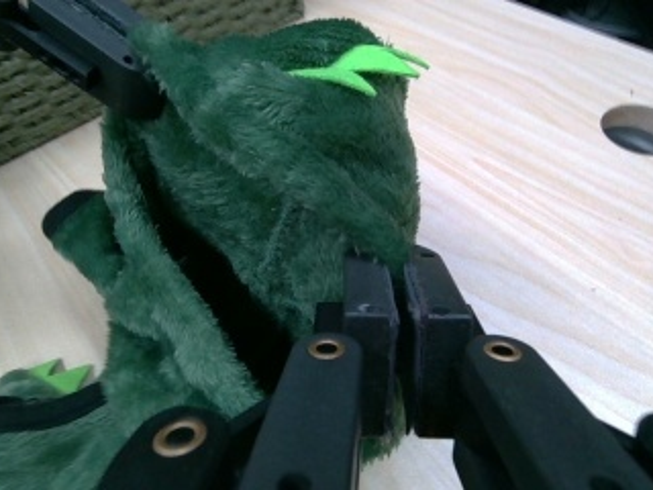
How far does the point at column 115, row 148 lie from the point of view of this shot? approx. 14.6 cm
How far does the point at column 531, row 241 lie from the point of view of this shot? approx. 23.7 cm
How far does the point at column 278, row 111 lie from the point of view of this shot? approx. 8.5 cm
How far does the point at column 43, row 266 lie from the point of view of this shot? approx. 26.7 cm
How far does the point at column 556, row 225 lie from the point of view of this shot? approx. 24.1 cm
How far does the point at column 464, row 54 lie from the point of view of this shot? approx. 34.5 cm
